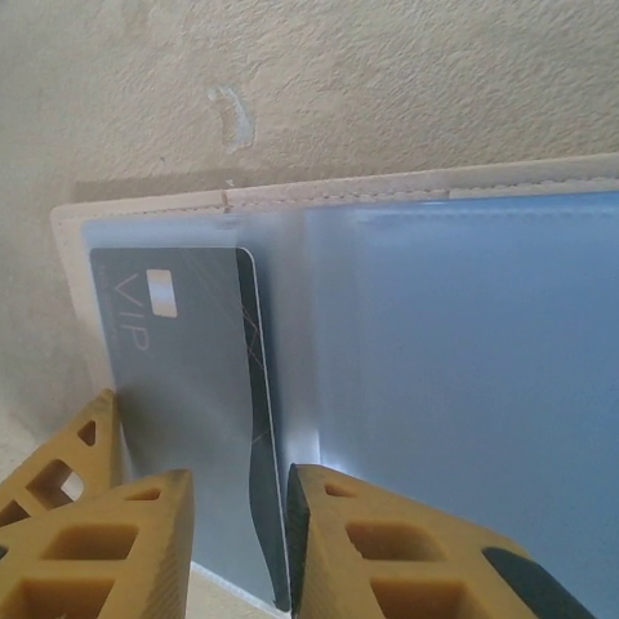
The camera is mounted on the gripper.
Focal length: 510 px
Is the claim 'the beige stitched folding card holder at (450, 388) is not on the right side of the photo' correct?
no
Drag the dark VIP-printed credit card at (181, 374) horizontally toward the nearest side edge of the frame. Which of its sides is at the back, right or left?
right
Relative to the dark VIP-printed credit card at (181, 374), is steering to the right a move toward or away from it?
away from
